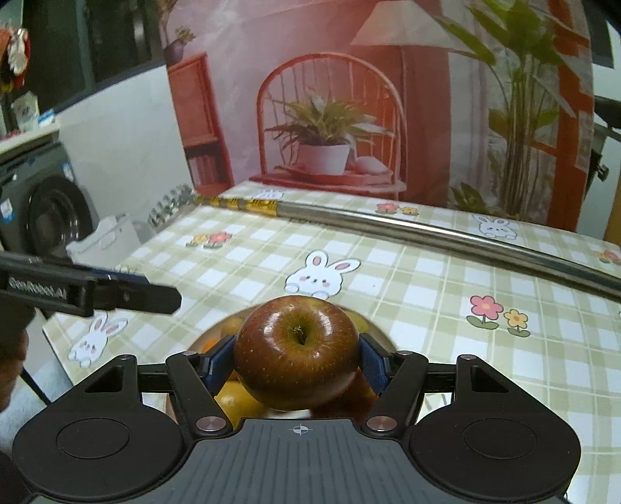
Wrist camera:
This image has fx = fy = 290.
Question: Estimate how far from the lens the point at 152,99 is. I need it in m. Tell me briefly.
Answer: In camera coordinates, the point at 152,99 has a depth of 1.060 metres.

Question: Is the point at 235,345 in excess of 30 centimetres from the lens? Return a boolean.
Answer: false

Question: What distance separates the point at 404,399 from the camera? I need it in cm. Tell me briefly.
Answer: In this image, the depth of the point at 404,399 is roughly 6.6 centimetres.

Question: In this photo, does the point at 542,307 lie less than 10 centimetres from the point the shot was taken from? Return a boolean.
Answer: false

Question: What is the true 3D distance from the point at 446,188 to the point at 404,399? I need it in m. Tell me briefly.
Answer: Taking depth into account, the point at 446,188 and the point at 404,399 are 0.715 metres apart.

